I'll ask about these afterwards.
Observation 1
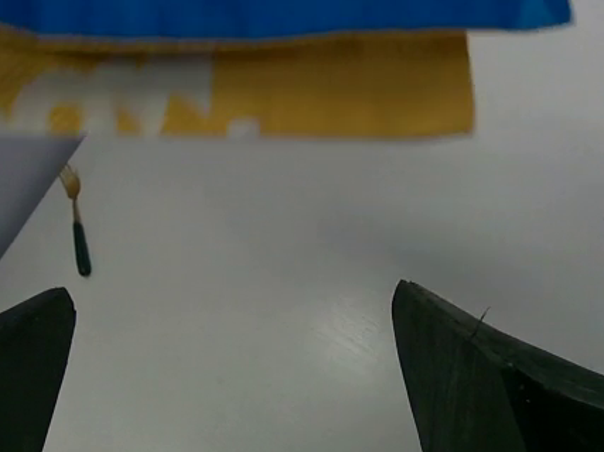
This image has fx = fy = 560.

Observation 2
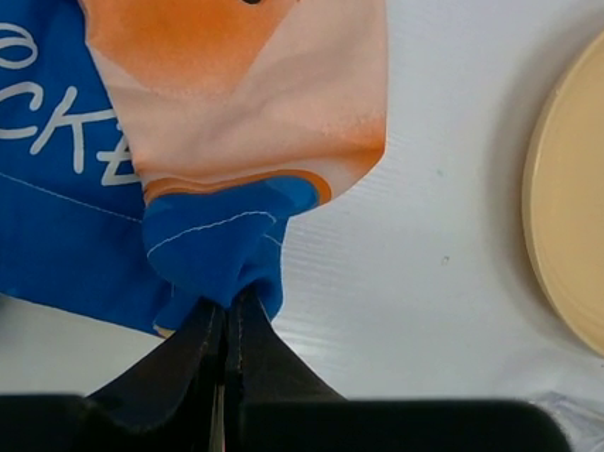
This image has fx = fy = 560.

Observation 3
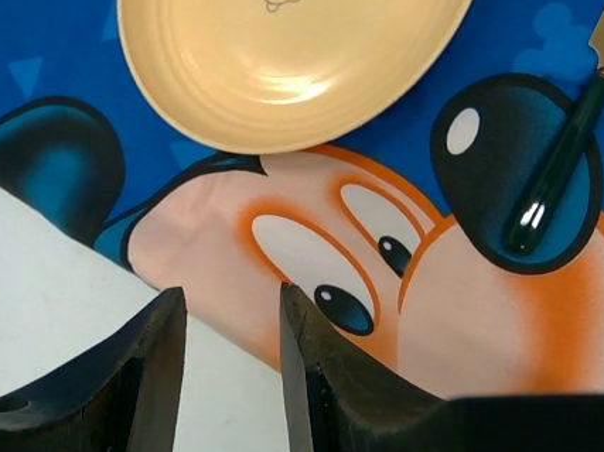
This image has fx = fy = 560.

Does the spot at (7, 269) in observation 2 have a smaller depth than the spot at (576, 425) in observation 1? No.
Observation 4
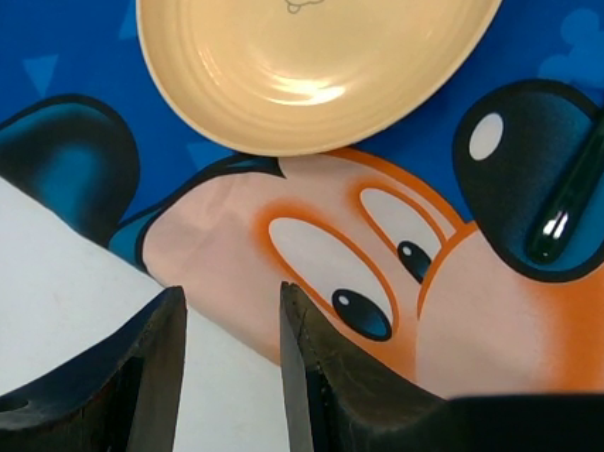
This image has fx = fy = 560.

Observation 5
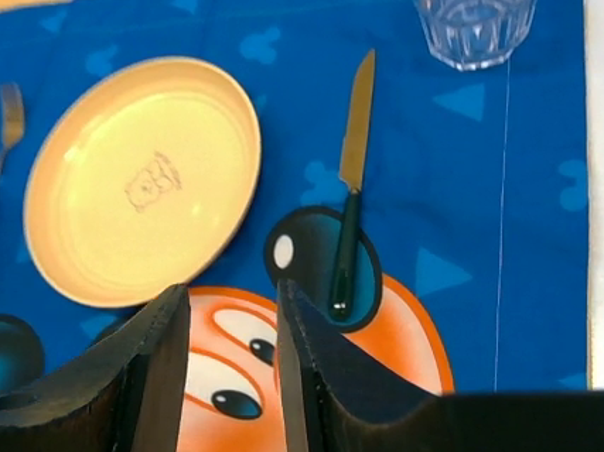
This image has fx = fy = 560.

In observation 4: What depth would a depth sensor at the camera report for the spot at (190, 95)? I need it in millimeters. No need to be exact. 302
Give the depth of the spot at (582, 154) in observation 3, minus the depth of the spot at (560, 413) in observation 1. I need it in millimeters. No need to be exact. 172
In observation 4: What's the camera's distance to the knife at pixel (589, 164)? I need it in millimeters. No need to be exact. 243
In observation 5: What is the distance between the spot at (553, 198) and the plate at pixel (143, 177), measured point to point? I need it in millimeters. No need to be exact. 280
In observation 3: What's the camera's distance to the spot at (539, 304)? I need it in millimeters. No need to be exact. 250
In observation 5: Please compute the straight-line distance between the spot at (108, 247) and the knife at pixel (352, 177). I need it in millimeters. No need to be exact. 187
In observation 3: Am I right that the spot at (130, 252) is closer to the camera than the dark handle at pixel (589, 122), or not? No.
